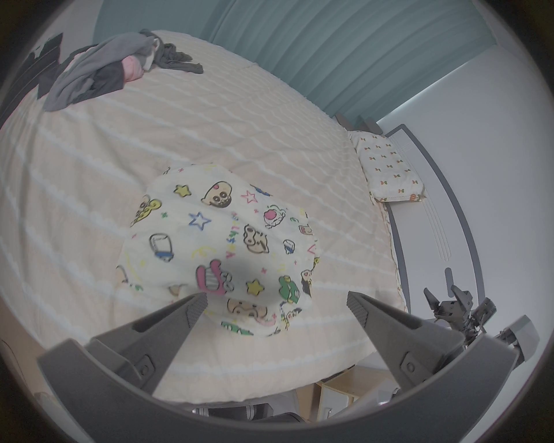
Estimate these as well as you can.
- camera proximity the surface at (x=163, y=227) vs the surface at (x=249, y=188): The surface at (x=163, y=227).
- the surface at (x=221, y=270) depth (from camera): 16.9 cm.
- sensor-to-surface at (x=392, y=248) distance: 69.0 cm.
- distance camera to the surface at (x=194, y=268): 14.6 cm.
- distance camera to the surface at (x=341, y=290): 34.3 cm.
